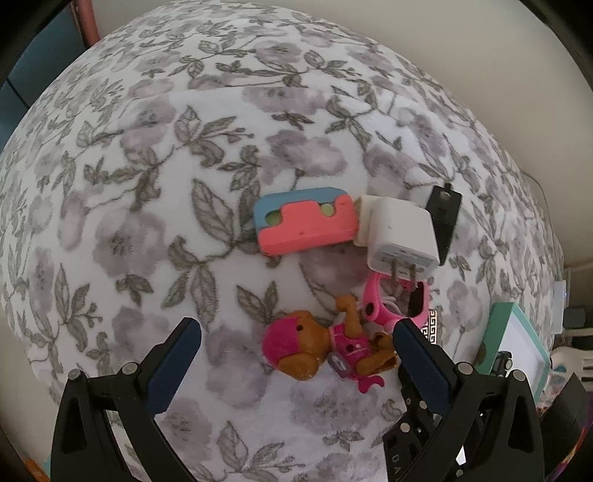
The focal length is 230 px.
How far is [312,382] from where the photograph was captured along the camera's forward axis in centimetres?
14.9

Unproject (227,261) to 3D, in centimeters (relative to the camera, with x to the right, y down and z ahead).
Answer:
(-4.8, 0.5, 15.5)

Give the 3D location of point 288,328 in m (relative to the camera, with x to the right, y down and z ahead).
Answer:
(-0.004, 0.042, 0.124)

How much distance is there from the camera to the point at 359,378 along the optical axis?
11.0 cm

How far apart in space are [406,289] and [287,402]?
0.130 m

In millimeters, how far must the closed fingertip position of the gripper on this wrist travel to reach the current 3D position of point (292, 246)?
44

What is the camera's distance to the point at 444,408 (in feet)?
0.176

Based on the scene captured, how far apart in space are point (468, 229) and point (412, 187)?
0.254 feet

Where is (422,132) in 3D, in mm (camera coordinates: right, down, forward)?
(149, -143, 209)

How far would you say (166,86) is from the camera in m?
0.175

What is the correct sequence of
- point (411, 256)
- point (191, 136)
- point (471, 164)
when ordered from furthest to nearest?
point (471, 164)
point (191, 136)
point (411, 256)

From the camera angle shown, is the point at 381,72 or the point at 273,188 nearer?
the point at 273,188

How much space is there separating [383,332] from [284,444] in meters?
0.121

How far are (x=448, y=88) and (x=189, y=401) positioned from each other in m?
0.558

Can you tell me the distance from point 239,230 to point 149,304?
88mm

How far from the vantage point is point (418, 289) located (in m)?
0.155

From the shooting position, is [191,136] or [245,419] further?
[191,136]

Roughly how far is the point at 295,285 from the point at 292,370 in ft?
0.204

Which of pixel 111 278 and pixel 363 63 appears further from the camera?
pixel 363 63

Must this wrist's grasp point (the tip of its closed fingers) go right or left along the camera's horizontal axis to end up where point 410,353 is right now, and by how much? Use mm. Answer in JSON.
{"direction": "right", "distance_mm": 51}

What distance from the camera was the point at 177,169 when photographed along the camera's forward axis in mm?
160

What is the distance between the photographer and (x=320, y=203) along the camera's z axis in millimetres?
155

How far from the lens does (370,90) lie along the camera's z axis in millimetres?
208

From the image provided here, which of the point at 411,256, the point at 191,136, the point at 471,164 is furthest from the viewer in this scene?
the point at 471,164

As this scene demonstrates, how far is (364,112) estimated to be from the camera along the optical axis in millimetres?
192

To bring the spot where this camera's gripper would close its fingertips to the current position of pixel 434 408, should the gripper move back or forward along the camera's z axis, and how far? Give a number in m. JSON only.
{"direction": "back", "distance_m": 0.071}

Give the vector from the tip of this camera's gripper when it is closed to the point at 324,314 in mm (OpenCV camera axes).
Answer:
(21, 8, 29)
